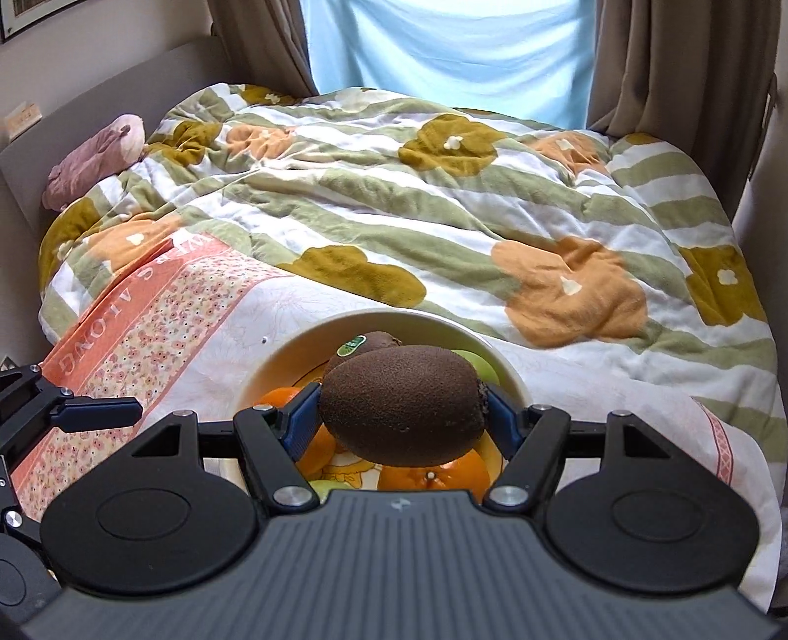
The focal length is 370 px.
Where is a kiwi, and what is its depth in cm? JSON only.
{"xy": [403, 405], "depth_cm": 10.9}
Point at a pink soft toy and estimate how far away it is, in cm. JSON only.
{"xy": [113, 149], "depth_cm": 76.7}
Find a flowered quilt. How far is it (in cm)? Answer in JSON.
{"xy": [589, 247], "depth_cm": 59.5}
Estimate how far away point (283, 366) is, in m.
0.25
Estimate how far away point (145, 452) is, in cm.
6.4
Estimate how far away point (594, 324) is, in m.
0.50
